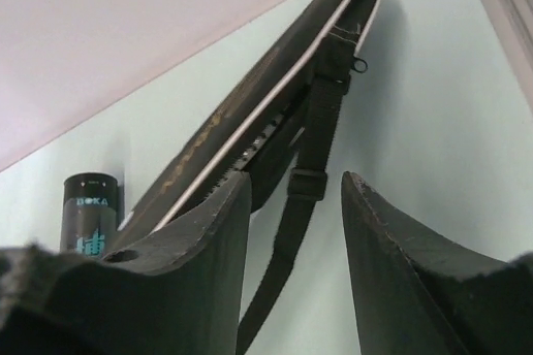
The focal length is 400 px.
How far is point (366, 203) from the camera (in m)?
0.11
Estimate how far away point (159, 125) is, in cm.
57.7
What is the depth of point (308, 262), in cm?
37.6
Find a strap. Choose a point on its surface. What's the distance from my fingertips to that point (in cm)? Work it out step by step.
Where the fingertips would meet: pixel (290, 175), depth ≈ 14.9 cm
Strap: pixel (307, 186), depth ≈ 23.7 cm
Ahead = object depth - fingertip depth = 23.7 - 14.9 = 8.8 cm
Right of the fingertips ≈ 0.9 cm
Down from the fingertips ≈ 1.6 cm
Distance = √(ahead² + right² + down²) = √(8.8² + 0.9² + 1.6²) = 9.0 cm
